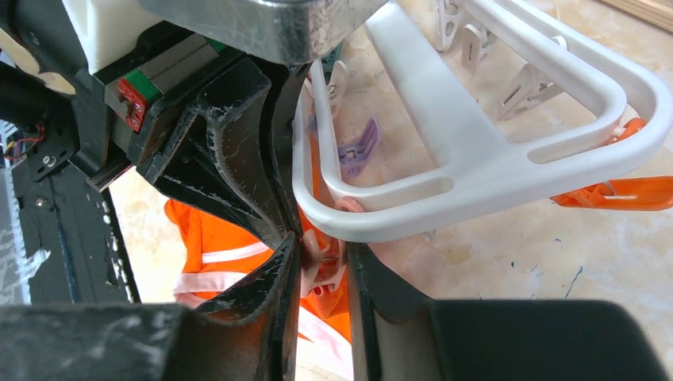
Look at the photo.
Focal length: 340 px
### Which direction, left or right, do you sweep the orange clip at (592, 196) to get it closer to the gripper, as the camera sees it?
Left.

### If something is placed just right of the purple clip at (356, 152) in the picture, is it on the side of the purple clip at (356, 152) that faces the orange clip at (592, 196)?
Yes.

